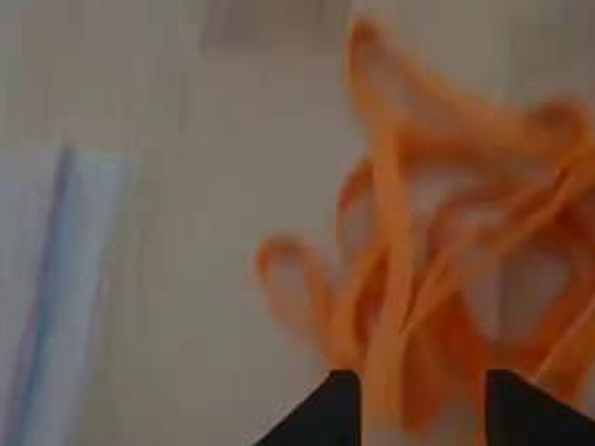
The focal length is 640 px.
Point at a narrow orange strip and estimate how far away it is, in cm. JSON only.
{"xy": [570, 187], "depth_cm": 14.8}
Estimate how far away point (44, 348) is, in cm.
16.4
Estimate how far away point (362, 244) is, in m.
0.157
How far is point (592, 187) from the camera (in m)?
0.150
